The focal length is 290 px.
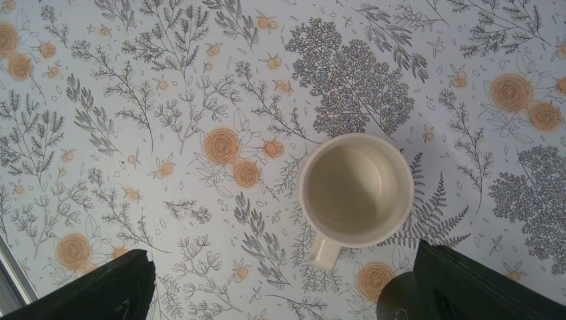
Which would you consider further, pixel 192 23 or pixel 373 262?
pixel 192 23

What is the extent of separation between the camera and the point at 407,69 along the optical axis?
30.0cm

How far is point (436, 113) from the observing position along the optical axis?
0.297 metres

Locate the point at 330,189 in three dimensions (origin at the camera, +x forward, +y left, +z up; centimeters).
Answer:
(29.8, -4.7, -2.8)

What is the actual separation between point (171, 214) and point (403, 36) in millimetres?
314

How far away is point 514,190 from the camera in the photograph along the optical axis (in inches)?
11.34

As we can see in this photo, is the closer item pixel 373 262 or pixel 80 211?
pixel 373 262

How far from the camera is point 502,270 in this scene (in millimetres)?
285

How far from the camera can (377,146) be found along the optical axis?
230 millimetres

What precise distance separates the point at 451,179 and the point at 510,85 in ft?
0.377

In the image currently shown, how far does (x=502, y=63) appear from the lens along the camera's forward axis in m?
0.294

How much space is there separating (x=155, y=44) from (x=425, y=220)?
0.349 m

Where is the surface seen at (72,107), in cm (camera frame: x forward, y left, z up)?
(32.4, 24.2, 6.4)

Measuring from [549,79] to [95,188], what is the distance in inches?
19.52

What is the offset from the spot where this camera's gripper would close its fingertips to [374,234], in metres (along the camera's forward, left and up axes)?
(0.138, -0.071, -0.025)

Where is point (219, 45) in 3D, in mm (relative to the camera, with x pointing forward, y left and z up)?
(315, 71, 130)

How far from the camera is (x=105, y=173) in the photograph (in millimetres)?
317

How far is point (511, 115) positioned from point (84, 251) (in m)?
0.480

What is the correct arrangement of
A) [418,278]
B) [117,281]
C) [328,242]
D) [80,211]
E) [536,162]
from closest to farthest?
[117,281] < [418,278] < [328,242] < [536,162] < [80,211]

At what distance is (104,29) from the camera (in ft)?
1.066

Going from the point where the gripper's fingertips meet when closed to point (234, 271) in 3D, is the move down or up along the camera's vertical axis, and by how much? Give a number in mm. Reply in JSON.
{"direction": "down", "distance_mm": 81}

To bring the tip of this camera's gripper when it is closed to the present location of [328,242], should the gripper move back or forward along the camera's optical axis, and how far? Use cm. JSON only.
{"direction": "forward", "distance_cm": 13.7}

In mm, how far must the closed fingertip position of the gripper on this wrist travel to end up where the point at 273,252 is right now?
215

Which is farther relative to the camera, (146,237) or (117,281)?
(146,237)

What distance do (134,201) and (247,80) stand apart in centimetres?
18.2

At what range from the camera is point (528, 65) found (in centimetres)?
29.2

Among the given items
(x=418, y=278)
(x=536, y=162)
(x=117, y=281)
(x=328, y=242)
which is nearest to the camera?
(x=117, y=281)
